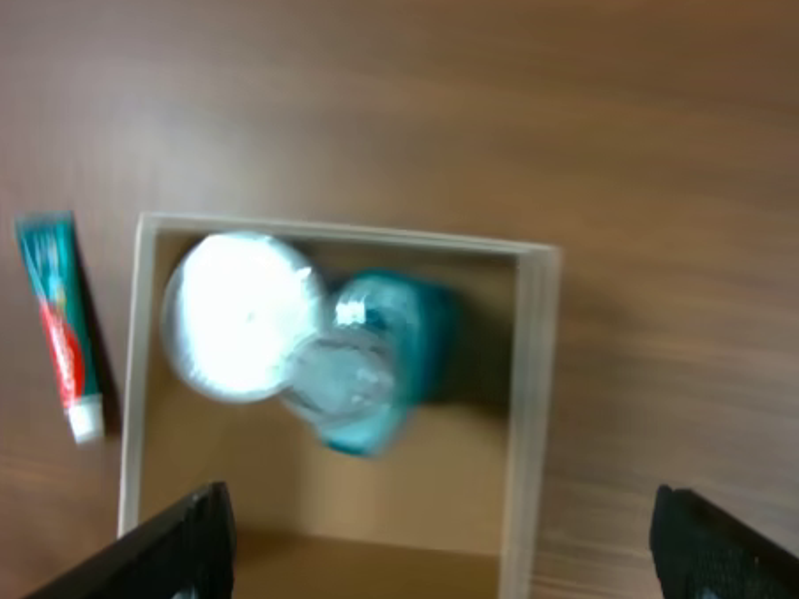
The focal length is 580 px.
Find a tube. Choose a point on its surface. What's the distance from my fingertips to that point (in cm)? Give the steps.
Where the fingertips would meet: at (456, 510), depth ≈ 9.5 cm
Tube: at (45, 232), depth ≈ 37.3 cm
Ahead = object depth − fingertip depth = 37.3 − 9.5 = 27.8 cm
Right of the fingertips ≈ -27.1 cm
Down from the fingertips ≈ -7.9 cm
Distance = √(ahead² + right² + down²) = √(27.8² + (-27.1)² + (-7.9)²) = 39.6 cm
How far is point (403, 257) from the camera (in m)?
0.362
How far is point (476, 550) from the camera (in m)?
0.357
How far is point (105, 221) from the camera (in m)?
0.378
